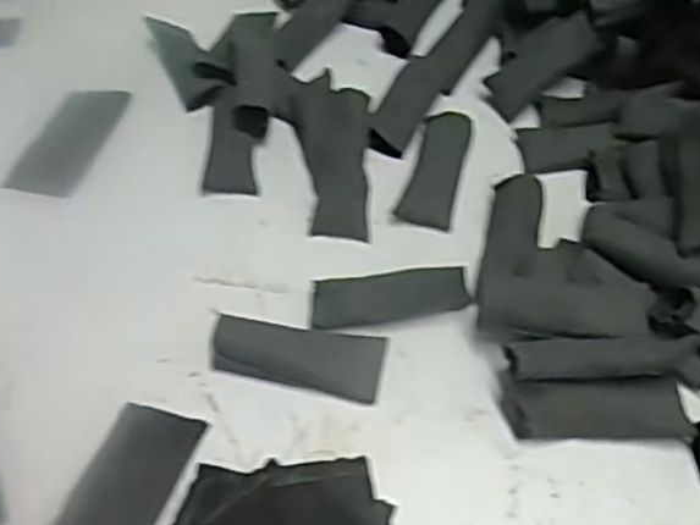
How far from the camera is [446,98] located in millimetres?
696

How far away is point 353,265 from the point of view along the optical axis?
1.910 ft

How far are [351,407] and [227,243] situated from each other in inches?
6.31

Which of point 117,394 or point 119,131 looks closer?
point 117,394

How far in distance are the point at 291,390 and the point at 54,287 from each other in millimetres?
187

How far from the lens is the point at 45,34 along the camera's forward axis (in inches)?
30.56

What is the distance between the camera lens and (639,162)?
60.0 centimetres

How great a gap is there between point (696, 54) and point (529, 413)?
299mm

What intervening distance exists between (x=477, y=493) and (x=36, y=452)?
25.1 cm

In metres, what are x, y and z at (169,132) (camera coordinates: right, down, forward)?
(-0.140, -0.101, 0.676)

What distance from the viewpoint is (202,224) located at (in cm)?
61.7

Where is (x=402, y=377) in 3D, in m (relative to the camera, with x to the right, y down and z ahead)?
(0.032, 0.070, 0.519)

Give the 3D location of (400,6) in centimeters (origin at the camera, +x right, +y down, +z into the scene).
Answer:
(4.5, -23.1, 77.3)

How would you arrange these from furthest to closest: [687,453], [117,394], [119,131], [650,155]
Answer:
[119,131] → [650,155] → [117,394] → [687,453]

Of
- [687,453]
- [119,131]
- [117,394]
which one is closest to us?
[687,453]

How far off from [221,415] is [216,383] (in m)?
0.023

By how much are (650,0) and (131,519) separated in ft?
1.608

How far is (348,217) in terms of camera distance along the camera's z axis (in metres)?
0.603

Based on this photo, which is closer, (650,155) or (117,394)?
(117,394)

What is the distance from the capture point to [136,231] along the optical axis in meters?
0.619

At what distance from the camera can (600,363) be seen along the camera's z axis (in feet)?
1.528

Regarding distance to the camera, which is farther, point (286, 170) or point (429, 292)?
point (286, 170)

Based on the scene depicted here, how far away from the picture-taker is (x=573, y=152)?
623 mm
